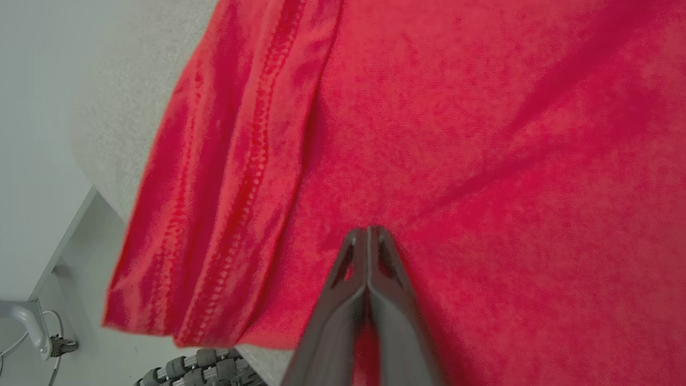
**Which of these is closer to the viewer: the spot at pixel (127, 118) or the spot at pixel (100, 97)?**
the spot at pixel (127, 118)

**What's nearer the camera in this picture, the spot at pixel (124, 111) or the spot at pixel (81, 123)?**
the spot at pixel (124, 111)

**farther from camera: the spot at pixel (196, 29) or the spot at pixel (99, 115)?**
the spot at pixel (99, 115)

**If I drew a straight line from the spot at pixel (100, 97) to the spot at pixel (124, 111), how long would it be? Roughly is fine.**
6cm

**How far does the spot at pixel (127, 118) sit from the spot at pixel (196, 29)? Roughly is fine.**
9cm

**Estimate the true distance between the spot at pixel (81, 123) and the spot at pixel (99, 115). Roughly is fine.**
3cm

